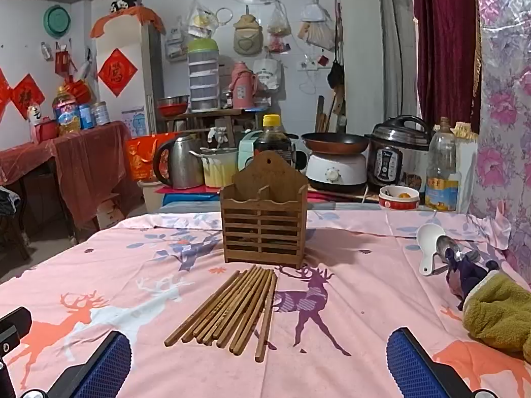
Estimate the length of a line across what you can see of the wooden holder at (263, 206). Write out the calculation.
Real span ≈ 15.0 cm
Edges: (221, 207), (306, 210)
Span in the image = √((306 - 221)² + (210 - 207)²) = 85 px
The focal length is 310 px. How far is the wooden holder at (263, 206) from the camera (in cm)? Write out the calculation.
Distance from the camera = focal length · real span / span in the image = 310 · 15.0 / 85 = 54.7 cm
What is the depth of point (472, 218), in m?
0.686
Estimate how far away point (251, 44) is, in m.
2.202
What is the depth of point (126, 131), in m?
2.188
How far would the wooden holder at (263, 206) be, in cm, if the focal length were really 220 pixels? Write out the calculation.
Distance from the camera = focal length · real span / span in the image = 220 · 15.0 / 85 = 38.8 cm
